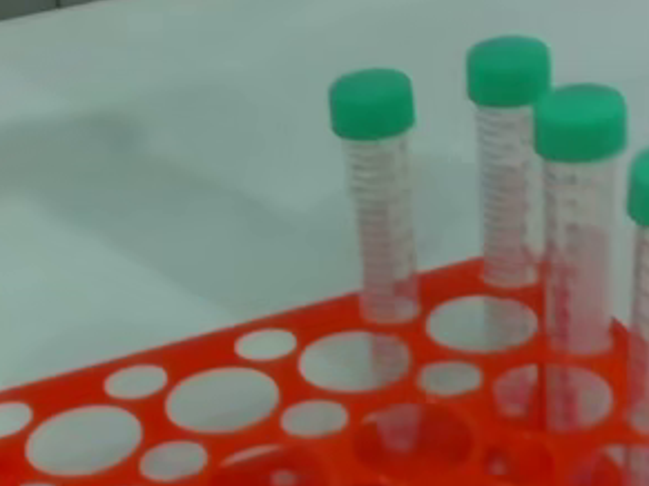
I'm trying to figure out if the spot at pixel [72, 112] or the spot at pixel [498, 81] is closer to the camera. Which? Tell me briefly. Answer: The nearer one is the spot at pixel [498, 81].
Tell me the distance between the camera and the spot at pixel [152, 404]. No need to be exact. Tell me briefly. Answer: Somewhere near 338mm.
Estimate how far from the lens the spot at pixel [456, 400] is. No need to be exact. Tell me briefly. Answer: 337mm from the camera.
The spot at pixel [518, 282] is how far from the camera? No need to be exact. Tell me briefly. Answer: Looks like 370mm.
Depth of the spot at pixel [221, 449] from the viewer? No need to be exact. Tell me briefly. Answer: I'd say 325mm.
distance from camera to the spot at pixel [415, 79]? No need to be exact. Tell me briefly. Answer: That's 654mm.
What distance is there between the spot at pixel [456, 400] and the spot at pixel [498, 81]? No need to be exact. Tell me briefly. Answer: ~80mm
